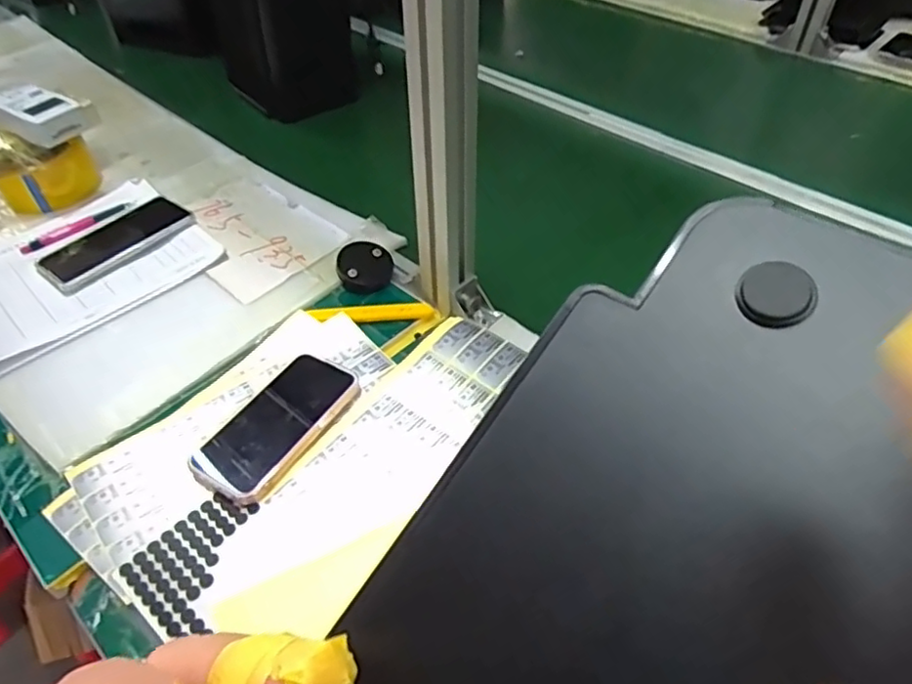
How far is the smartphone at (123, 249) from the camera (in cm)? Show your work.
Edge pixels: (48, 280), (183, 207)
Actual span across the line of sight ≈ 17.6 cm
Span in pixels = √((183 − 48)² + (280 − 207)²) = 153 px
Focal length ≈ 640 px
Depth = focal length × actual span ÷ span in pixels = 640 × 17.6 ÷ 153 = 73.6 cm
